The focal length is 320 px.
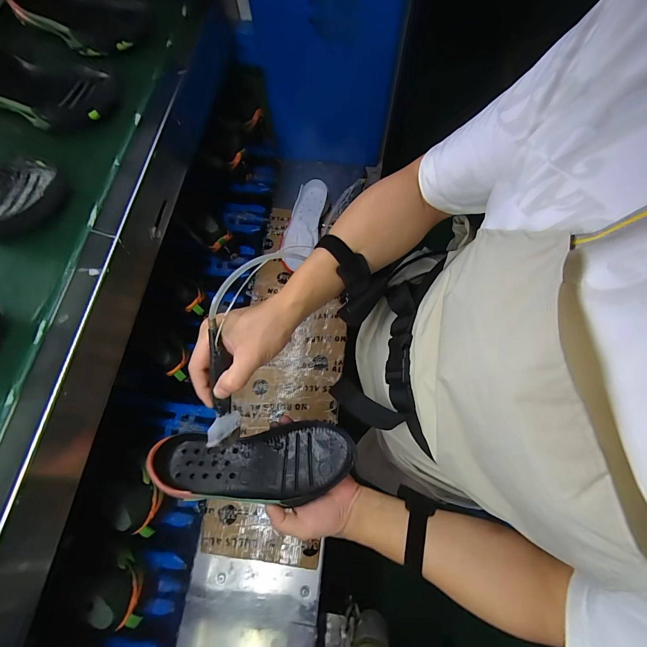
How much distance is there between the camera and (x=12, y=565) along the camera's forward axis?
1.772 ft

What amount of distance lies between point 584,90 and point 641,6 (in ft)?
0.12

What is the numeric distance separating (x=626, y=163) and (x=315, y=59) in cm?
66.6

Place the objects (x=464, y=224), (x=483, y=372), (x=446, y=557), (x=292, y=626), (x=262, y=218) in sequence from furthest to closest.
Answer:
(x=262, y=218), (x=292, y=626), (x=464, y=224), (x=446, y=557), (x=483, y=372)

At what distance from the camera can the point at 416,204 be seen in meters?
0.36

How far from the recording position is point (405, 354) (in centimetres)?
36.1

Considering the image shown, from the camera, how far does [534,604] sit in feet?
0.99

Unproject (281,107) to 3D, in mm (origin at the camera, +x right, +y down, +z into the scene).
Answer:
(-105, -534, 796)

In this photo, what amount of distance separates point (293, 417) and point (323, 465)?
0.24 metres

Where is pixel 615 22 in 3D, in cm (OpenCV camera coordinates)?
(15.7, -16.2, 17.3)

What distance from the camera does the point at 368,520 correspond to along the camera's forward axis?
404mm

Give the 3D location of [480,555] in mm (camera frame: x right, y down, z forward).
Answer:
(168, 248, 343)

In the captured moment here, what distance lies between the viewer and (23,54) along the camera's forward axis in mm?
520

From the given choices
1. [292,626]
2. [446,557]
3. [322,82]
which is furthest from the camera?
[322,82]

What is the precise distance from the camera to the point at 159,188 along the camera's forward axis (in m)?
0.73

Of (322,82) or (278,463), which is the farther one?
(322,82)

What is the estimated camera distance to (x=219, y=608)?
55.1cm

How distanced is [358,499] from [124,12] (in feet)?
2.42

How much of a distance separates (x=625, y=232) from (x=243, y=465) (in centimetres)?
44.6

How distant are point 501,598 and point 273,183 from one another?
0.92 metres

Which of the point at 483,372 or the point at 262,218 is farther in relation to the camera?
the point at 262,218

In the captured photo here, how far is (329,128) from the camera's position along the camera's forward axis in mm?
881

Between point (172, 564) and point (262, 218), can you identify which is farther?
point (262, 218)
